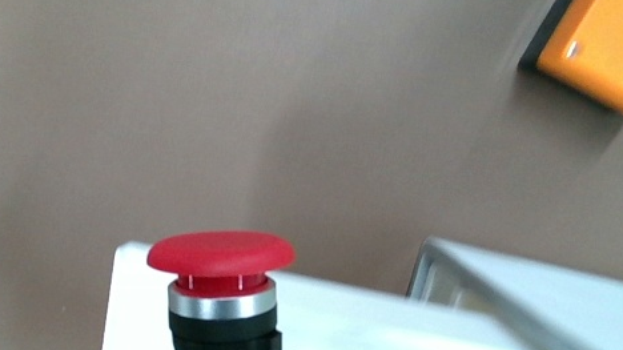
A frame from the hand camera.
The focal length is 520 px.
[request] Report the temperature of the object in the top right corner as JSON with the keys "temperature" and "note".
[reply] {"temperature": null, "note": "The temperature can't be told from a photo."}
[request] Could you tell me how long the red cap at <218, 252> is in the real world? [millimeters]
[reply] About 39 millimetres
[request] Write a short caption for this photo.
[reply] A red push button against a plain brown background.
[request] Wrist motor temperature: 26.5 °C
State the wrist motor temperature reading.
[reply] The wrist motor temperature is 26.5 °C.
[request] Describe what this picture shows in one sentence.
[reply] A red mushroom-shaped push button with a silver collar and black base stands in front of a white surface, with a brown surface behind it, part of an orange and black object at the top right, and a white object with a grey edge at the bottom right.
